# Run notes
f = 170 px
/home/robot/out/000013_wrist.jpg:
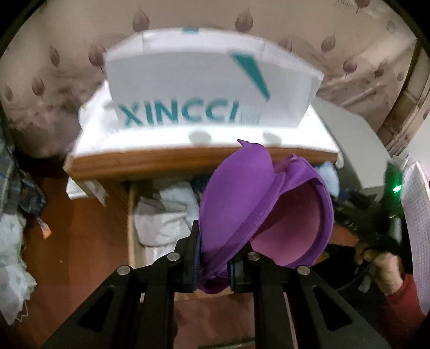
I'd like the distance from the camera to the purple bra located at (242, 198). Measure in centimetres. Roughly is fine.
10
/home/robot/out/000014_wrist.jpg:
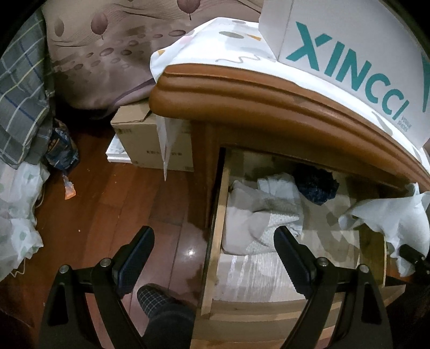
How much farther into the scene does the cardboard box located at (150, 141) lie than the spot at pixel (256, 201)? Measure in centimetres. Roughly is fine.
23
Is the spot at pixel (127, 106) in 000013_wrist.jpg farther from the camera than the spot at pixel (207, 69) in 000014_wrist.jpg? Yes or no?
yes
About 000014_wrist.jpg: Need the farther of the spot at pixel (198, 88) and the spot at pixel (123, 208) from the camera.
spot at pixel (123, 208)
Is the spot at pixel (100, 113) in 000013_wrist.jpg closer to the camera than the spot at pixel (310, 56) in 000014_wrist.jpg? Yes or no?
no
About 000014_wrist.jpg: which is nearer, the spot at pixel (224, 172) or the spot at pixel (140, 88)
spot at pixel (224, 172)
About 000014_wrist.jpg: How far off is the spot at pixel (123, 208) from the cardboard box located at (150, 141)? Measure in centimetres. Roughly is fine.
26
